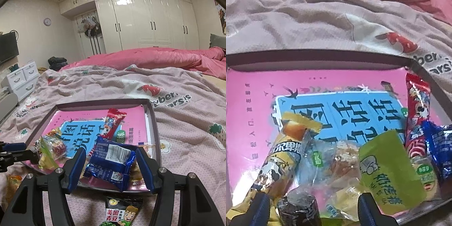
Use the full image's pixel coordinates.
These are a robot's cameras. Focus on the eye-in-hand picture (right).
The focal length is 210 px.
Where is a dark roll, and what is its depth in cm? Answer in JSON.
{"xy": [300, 212], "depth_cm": 13.0}
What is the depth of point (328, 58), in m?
0.27
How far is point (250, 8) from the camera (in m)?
0.34
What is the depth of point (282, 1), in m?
0.39
